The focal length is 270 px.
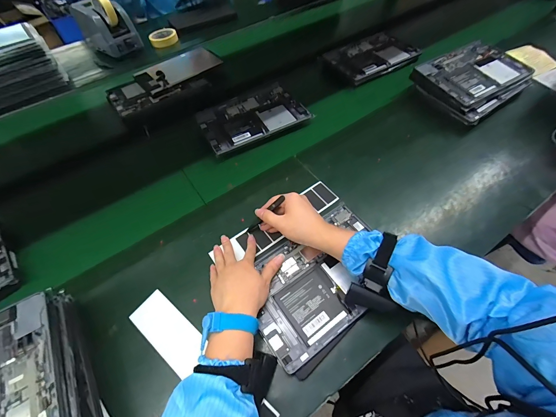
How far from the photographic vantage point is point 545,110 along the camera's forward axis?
24.74 inches

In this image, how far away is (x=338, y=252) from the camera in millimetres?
417

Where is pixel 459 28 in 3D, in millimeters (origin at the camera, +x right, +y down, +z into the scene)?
(796, -790, 1202)

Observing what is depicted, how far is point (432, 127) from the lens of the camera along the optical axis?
0.650 meters

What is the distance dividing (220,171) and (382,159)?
365 millimetres

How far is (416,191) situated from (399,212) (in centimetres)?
7.1

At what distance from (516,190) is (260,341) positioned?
1.918 ft

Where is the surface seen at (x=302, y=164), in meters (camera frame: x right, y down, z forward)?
(0.054, -0.097, 0.600)

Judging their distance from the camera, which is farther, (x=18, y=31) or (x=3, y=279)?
(x=18, y=31)

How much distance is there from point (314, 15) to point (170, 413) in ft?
4.230

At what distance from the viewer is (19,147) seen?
86.7 centimetres

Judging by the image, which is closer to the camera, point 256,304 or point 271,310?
point 256,304

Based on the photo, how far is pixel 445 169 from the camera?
0.598m

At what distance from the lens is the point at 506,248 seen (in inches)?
45.89

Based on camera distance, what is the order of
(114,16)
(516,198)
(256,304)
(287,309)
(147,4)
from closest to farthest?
(256,304), (287,309), (516,198), (114,16), (147,4)

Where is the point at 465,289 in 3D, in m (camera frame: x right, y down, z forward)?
(0.222, 0.095, 0.323)

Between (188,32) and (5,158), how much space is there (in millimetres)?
736

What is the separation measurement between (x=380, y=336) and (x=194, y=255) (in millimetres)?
336

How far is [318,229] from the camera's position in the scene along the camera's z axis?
1.392 feet

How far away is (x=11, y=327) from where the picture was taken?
34.8 centimetres

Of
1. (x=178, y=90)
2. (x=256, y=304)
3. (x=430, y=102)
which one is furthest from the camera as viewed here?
(x=178, y=90)

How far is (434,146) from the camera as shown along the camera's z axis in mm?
631

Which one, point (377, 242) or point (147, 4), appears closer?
point (377, 242)
